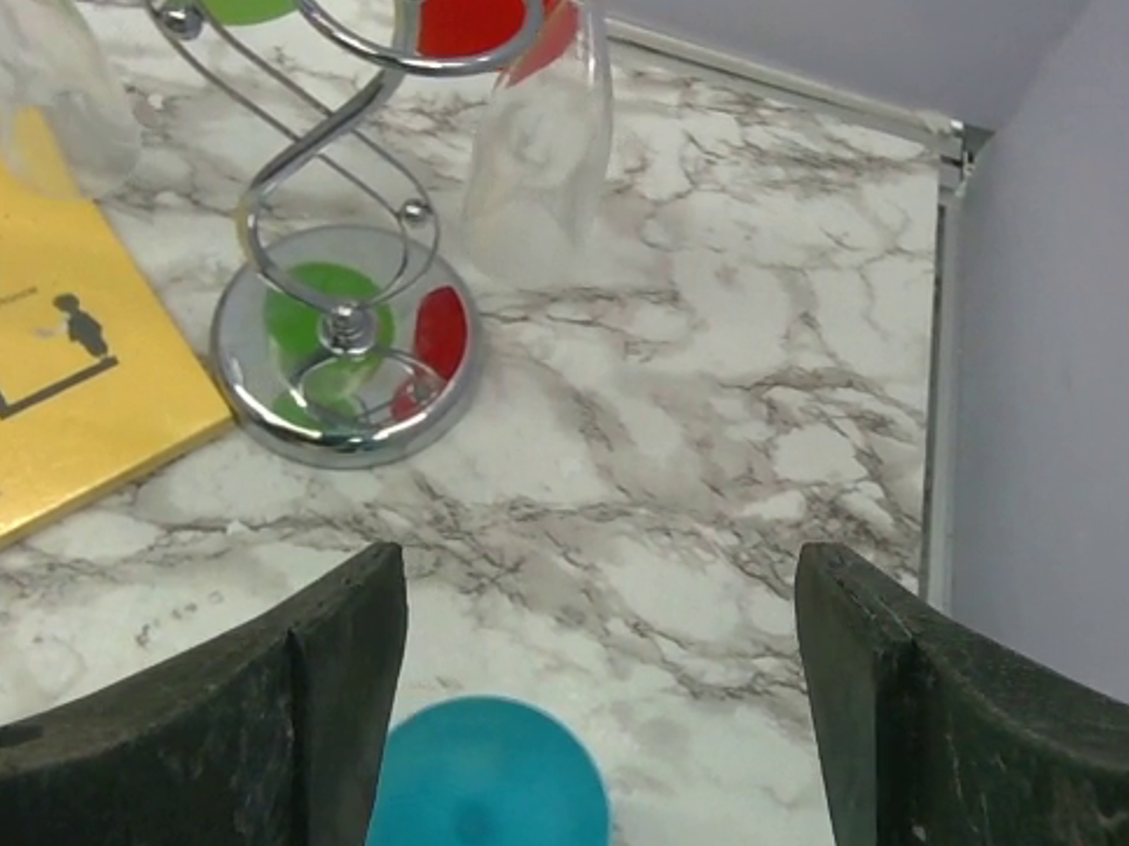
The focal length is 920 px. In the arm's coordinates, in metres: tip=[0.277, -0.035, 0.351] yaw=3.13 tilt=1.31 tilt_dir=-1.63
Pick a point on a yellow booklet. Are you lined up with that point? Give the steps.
Yellow booklet: pixel (50, 384)
Spot straight below the gripper: (523, 717)
Offset right in the picture: about -0.238 m
Offset up in the picture: about 0.179 m
Picture right, in the arm's axes = (cos(yaw), sin(yaw)) = (cos(3.13), sin(3.13)) = (-1.000, 0.012)
Picture up, in the arm's axes = (-sin(yaw), cos(yaw)) = (-0.012, -1.000)
Move = offset right * picture right + offset up * picture up = -0.238 * (-1.000, 0.012) + 0.179 * (-0.012, -1.000) = (0.236, -0.182) m
New position = tip + move = (0.277, -0.035) + (0.236, -0.182) = (0.513, -0.217) m
Length of the move = sqrt(0.236^2 + (-0.182)^2) = 0.298 m
Lined up (within 0.02 m)? 0.298 >= 0.02, so no
